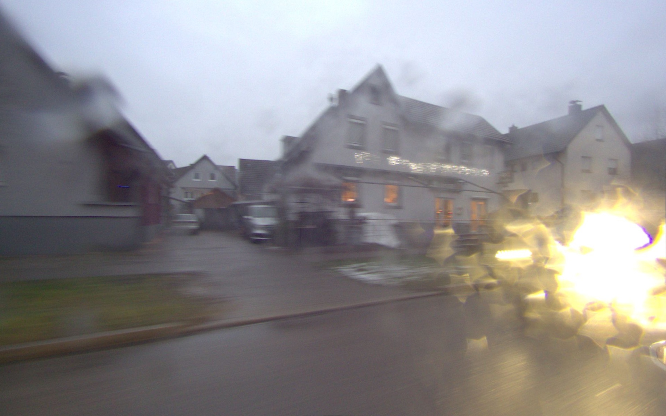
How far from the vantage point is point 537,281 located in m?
6.16

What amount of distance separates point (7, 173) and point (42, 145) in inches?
49.1

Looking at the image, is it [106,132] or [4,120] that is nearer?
[4,120]

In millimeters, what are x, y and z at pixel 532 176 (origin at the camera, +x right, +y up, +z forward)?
(18289, 3005, 31639)

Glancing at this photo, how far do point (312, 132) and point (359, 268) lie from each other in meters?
8.84

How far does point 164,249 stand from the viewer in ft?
39.9

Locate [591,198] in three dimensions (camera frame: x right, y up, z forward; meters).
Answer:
(18.76, 0.86, 24.99)

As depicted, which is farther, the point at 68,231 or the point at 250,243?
the point at 250,243

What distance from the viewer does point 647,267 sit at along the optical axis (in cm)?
554

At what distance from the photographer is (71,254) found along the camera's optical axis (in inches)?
433

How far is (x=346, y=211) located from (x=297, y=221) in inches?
90.6

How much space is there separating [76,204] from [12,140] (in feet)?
8.10

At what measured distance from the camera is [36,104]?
36.0 feet

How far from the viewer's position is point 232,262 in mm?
9341

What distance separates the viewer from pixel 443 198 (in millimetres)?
21882

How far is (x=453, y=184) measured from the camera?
69.1 ft

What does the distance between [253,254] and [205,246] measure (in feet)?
9.83

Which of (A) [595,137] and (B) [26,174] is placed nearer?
(B) [26,174]

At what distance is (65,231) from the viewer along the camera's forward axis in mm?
11355

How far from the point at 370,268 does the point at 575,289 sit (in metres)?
4.19

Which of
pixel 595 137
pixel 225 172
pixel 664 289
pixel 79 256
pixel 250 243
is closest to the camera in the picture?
pixel 664 289

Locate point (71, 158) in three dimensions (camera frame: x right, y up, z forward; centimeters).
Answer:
(-883, 167, 1141)

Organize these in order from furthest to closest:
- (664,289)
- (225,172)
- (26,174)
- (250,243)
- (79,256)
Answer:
(225,172) → (250,243) → (26,174) → (79,256) → (664,289)
